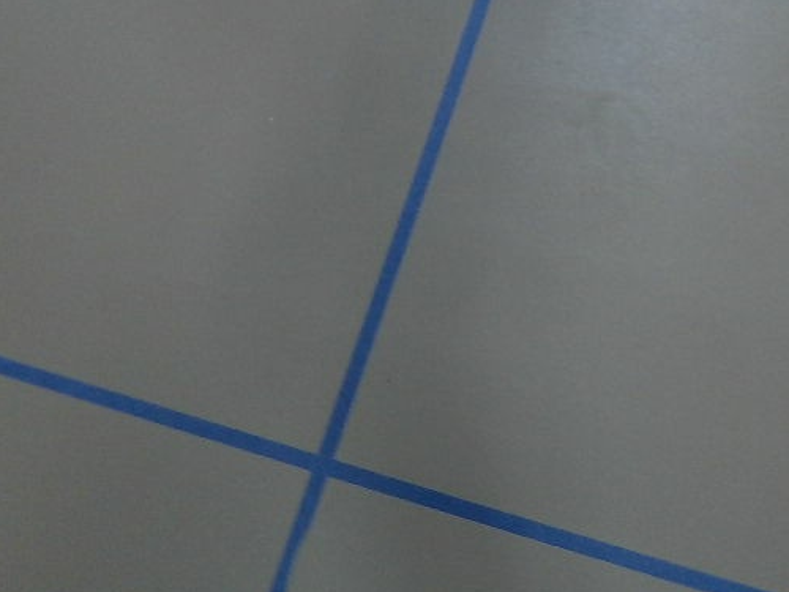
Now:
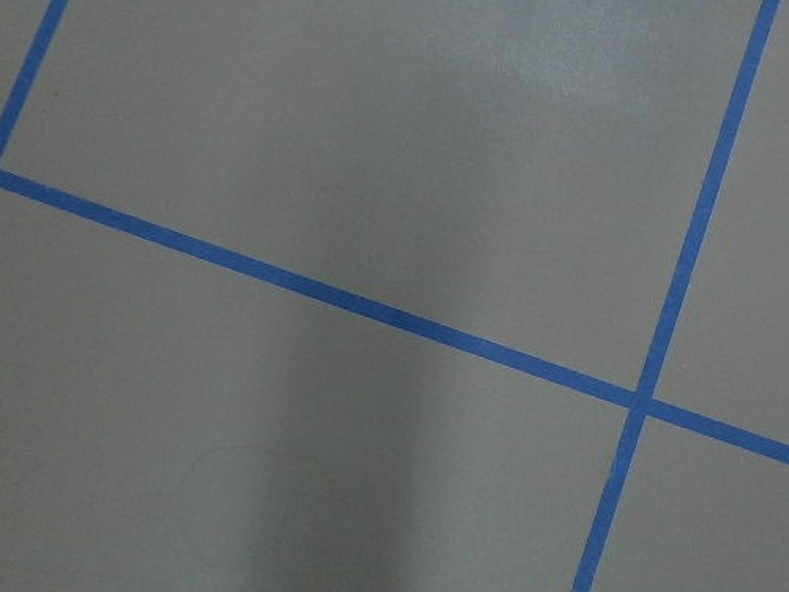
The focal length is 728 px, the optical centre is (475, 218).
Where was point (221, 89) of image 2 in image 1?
[549, 367]
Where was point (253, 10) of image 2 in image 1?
[573, 285]
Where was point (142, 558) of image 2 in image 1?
out of view
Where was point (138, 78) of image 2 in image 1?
[466, 360]
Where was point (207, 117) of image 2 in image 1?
[538, 397]
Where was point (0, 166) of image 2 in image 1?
[338, 457]
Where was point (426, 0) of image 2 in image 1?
[743, 267]
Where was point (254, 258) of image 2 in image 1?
[597, 541]
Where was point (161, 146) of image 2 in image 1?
[495, 429]
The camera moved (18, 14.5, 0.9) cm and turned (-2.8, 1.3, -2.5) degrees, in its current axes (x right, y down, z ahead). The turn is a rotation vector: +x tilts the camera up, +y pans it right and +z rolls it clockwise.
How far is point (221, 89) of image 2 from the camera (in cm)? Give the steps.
In image 1: (549, 367)
Lens distortion: small
Corrected for the turn = (549, 367) rotated by (2.8, -1.3, 2.5) degrees = (526, 333)
Parallax in x = 526 - 221 = 305 px
Pixels from centre = 526 - 475 = 51 px
Depth = (focal length * move right - pixels from centre * move ahead) / parallax = (728 * 18 - 51 * 0.9) / 305 = (13104 - 45.9) / 305 = 13058.1 / 305 = 42.8 cm
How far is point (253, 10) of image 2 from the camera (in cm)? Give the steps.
In image 1: (573, 285)
Lens distortion: small
Corrected for the turn = (573, 285) rotated by (2.8, -1.3, 2.5) degrees = (554, 253)
Parallax in x = 554 - 253 = 301 px
Pixels from centre = 554 - 475 = 79 px
Depth = (focal length * move right - pixels from centre * move ahead) / parallax = (728 * 18 - 79 * 0.9) / 301 = (13104 - 71.1) / 301 = 13032.9 / 301 = 43.3 cm
